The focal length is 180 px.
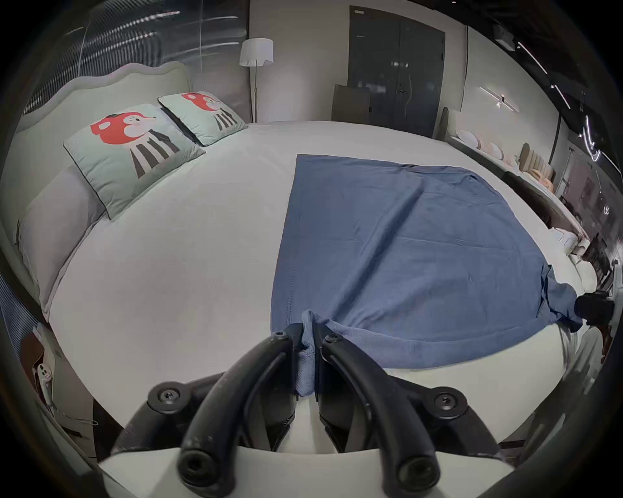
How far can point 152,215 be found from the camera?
0.899ft

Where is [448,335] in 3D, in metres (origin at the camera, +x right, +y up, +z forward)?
(0.129, -0.083, 0.131)

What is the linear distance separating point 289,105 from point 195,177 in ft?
8.067

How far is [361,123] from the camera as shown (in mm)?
1530

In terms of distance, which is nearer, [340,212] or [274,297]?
[274,297]

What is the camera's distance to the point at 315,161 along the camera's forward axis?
0.409 metres

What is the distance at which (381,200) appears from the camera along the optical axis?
28.6 cm

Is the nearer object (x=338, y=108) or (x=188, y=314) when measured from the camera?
(x=188, y=314)

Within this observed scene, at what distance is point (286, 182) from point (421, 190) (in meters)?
0.271

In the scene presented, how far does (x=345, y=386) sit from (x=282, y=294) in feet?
0.379

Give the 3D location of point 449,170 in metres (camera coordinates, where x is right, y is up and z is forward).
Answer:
(0.388, 0.222, 0.397)

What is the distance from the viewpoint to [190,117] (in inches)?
22.76

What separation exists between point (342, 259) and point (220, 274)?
0.136 metres

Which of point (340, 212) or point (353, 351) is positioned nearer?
point (353, 351)

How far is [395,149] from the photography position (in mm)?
575

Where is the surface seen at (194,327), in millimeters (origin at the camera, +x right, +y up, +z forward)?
(-113, -76, 143)

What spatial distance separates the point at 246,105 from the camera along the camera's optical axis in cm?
183.7

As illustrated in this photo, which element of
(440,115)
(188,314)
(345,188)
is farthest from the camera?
(440,115)

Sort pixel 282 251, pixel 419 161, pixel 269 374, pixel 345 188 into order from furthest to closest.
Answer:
pixel 419 161 > pixel 345 188 > pixel 282 251 > pixel 269 374

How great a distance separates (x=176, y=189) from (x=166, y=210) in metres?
0.099

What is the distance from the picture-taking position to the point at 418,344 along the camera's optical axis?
12.9cm

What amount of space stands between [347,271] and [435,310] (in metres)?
0.102

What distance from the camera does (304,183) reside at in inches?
12.95
